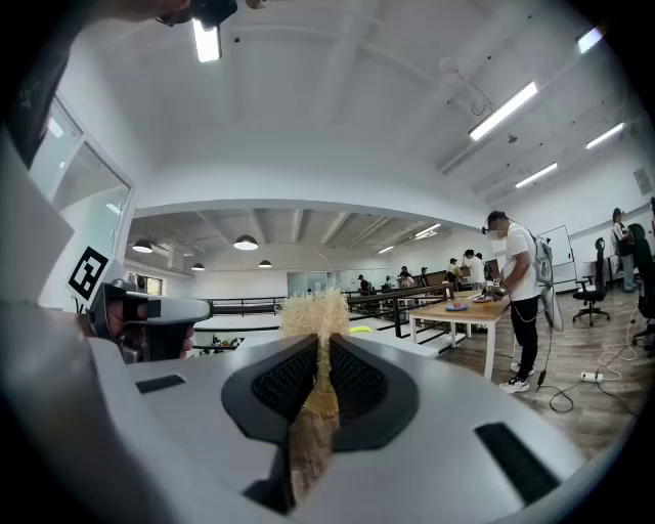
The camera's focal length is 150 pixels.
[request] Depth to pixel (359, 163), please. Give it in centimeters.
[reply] 215 cm.
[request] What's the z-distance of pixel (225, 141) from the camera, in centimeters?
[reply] 163 cm.
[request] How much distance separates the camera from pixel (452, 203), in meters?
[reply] 2.66 m.
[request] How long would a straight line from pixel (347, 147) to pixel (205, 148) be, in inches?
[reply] 84 in.
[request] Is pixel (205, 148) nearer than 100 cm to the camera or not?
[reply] No.
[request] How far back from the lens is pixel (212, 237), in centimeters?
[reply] 494 cm.
